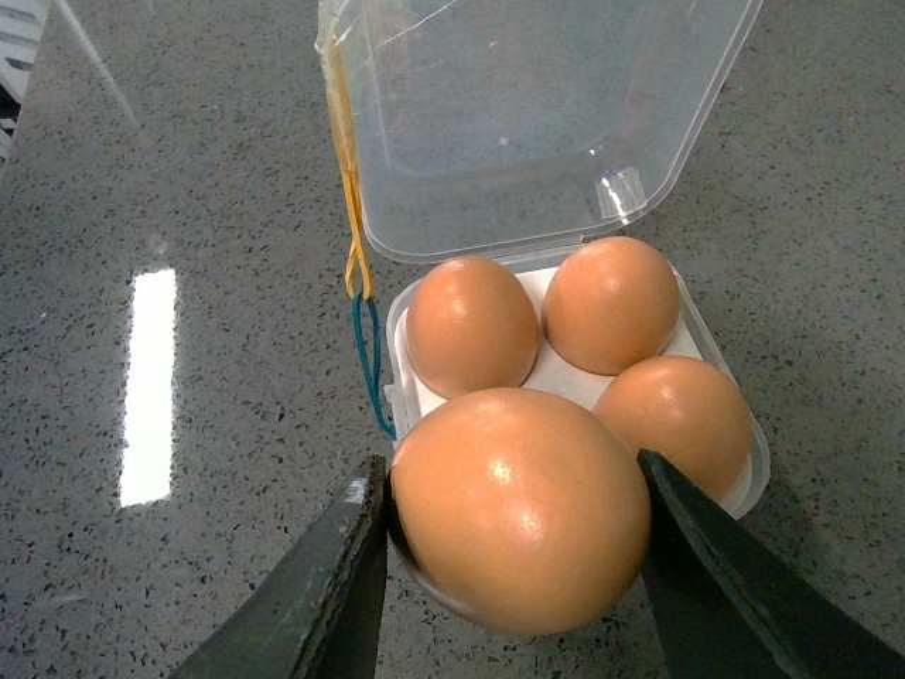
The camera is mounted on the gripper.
the egg how wide
Report lengths in millimeters.
Answer:
41 mm
What's the depth to the egg? Report lengths in millimeters.
Answer:
81 mm
Could you estimate how far the box is from the camera? Report lengths in millimeters.
Answer:
150 mm
